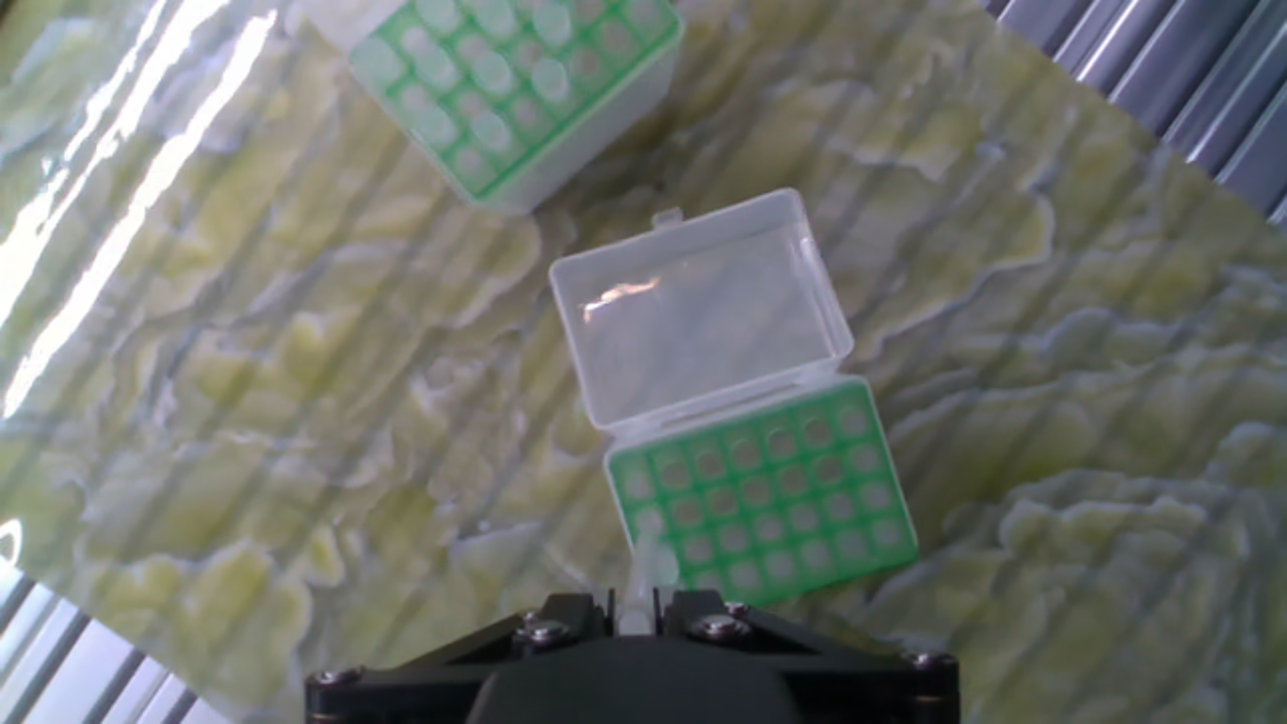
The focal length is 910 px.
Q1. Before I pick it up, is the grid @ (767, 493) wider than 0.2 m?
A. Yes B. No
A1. B.

